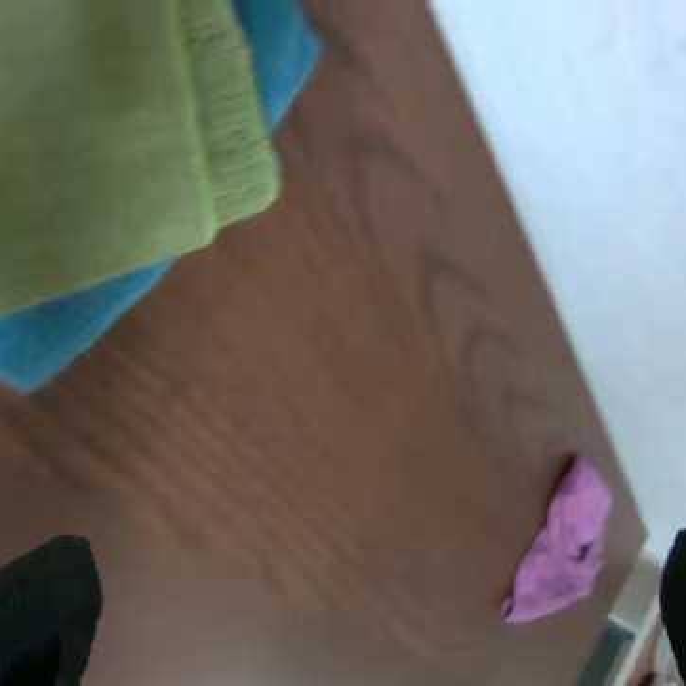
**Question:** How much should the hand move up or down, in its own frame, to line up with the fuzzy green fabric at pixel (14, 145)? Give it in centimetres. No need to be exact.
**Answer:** Up: 5 cm.

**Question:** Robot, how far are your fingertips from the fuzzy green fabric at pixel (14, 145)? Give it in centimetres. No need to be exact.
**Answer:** 16 cm.

